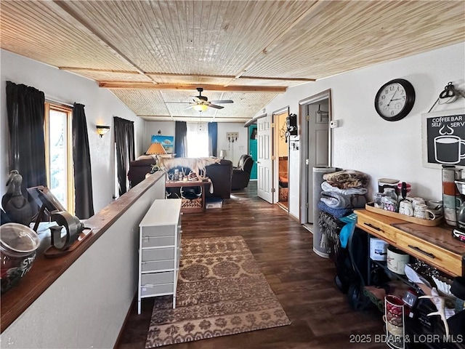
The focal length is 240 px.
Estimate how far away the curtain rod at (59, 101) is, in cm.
312.7
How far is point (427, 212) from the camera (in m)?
1.72
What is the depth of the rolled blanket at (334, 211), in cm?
255.0
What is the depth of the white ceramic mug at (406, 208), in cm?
182.8
